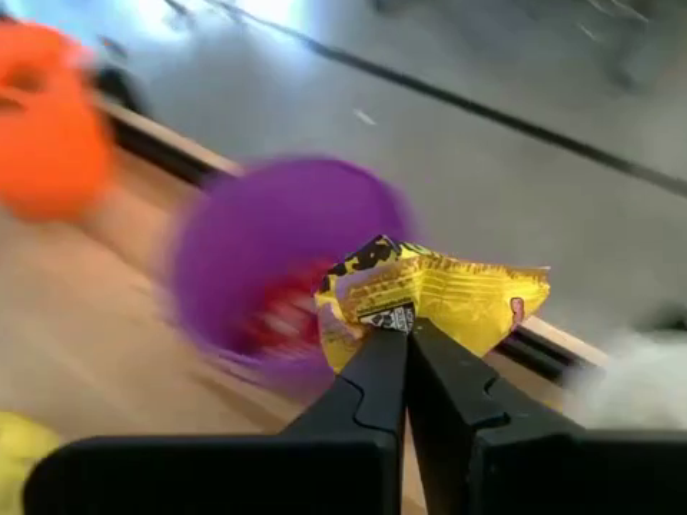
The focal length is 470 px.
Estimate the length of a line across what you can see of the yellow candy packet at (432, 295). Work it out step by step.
True size ≈ 5.9 cm
Opposite edges: (318, 308), (547, 283)
Size in pixels = √((547 − 318)² + (308 − 283)²) = 230 px
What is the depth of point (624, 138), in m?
1.731
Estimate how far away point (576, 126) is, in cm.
176.4
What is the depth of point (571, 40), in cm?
208.4
